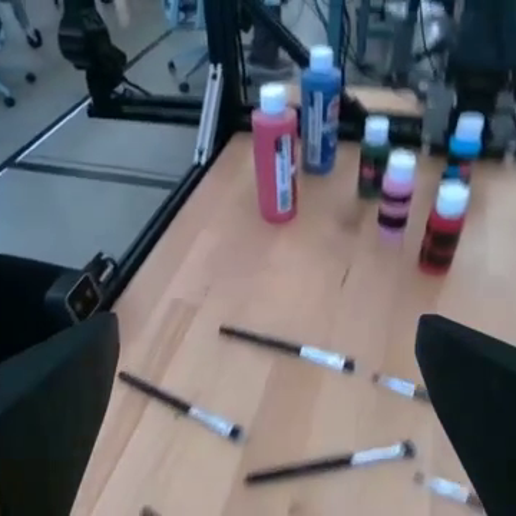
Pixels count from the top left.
Prompt: Moving forward 0.2 m along where it's aimed, does the hand stay short of the white cap near column 452, row 201? Reply YES or NO.
Response: YES

Prompt: How far sideways must you move the gripper to be aligned with the white cap near column 452, row 201?
Response: 0.200 m to the right

